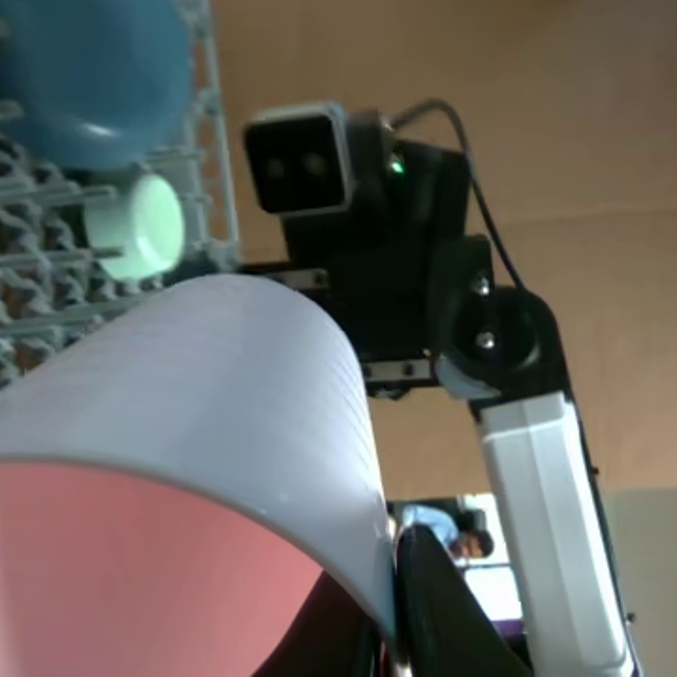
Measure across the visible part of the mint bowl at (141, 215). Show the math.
Real size ≈ 8.2 cm
Edges: (122, 196), (161, 273)
Size in pixels = √((161 − 122)² + (273 − 196)²) = 86 px
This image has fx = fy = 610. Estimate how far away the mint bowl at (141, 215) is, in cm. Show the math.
Distance = focal length × real size / size in pixels = 610 × 8.2 / 86 = 58.2 cm
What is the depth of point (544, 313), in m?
0.330
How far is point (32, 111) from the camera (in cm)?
45.8
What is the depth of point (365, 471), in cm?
8.7
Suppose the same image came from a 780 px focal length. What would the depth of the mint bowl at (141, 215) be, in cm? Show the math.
Distance = focal length × real size / size in pixels = 780 × 8.2 / 86 = 74.4 cm
